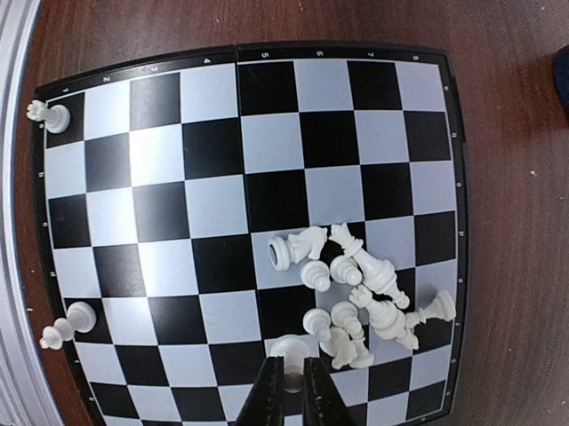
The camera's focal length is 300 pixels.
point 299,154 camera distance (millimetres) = 160
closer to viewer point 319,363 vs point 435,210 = point 319,363
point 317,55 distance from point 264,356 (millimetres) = 179
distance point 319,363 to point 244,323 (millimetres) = 85
